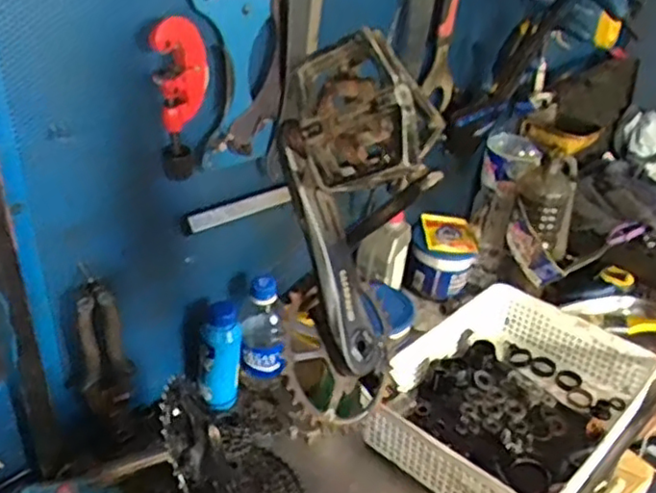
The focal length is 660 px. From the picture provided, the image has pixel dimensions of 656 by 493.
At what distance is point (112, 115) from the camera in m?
0.611

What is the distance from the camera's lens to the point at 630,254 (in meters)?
1.174

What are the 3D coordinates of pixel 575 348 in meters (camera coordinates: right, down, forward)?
(0.349, 0.143, 0.931)

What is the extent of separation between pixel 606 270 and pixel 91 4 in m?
0.955

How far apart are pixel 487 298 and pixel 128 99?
60.2cm

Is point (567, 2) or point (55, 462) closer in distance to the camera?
point (55, 462)

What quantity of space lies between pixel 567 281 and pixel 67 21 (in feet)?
2.996

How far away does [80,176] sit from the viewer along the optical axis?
605 mm

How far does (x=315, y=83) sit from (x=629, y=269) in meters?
0.882

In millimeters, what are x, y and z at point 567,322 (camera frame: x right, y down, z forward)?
(337, 106, 927)

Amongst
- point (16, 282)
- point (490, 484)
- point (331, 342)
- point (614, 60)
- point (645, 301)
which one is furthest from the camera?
point (614, 60)

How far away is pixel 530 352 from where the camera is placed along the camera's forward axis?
0.966 meters

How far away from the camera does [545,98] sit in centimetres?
112.9

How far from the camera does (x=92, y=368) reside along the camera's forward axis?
0.688m

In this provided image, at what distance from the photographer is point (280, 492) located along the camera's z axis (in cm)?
71.1

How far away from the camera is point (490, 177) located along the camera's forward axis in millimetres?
1033

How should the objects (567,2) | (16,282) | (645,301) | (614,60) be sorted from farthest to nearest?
(614,60)
(645,301)
(567,2)
(16,282)

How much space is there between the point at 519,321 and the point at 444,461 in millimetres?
337

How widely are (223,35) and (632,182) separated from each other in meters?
0.896

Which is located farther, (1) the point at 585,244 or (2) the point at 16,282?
(1) the point at 585,244

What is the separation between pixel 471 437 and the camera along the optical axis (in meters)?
0.816

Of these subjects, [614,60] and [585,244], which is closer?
[585,244]

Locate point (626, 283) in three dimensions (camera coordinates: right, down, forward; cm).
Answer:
(51.8, 6.4, 114.6)
